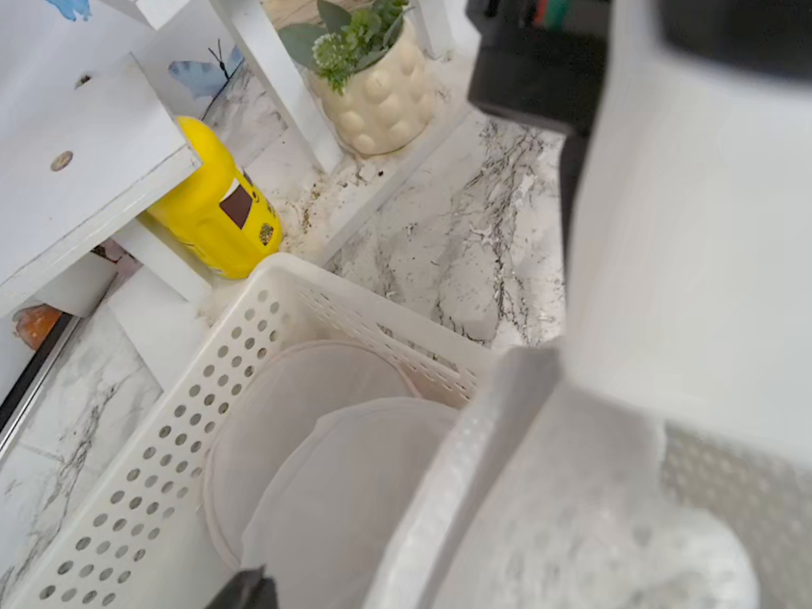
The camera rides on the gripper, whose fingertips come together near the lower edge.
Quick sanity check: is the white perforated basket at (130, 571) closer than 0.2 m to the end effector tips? no
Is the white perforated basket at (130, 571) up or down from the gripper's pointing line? down
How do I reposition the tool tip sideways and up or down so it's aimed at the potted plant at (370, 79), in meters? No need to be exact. 0.05 m to the left, then 0.04 m up
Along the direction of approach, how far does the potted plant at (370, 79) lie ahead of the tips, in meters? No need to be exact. 0.39 m
